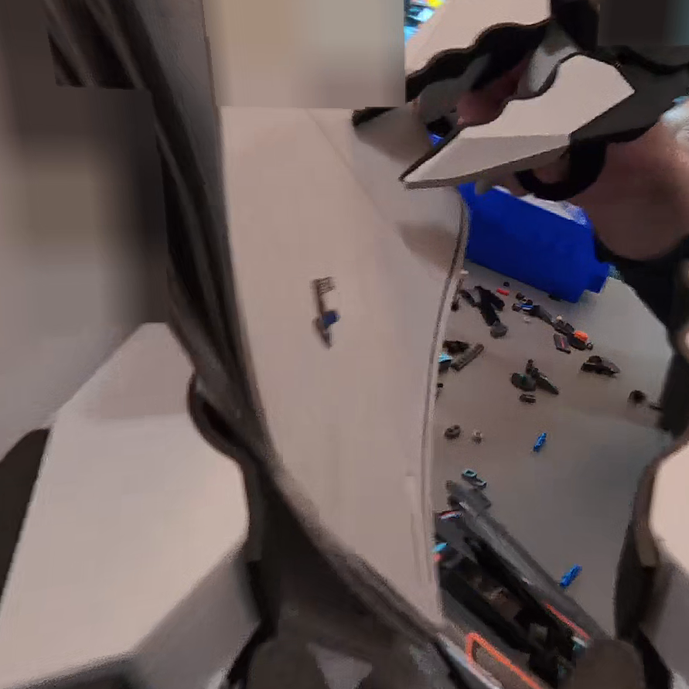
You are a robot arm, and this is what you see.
**If you measured from the camera, would the surface at [337, 651] or the surface at [159, 7] be closer?
(A) the surface at [159, 7]
(B) the surface at [337, 651]**
(A) the surface at [159, 7]

**the surface at [548, 585] vs the surface at [399, 134], which is further away
(A) the surface at [399, 134]
(B) the surface at [548, 585]**
(B) the surface at [548, 585]

**the camera and the surface at [383, 485] less than 80 mm apart?
(A) No
(B) Yes**
(A) No

**Depth of the surface at [571, 8] minus depth of the surface at [256, 226]?
(A) 105 mm
(B) 17 mm
(C) 31 mm
(D) 57 mm**
(A) 105 mm

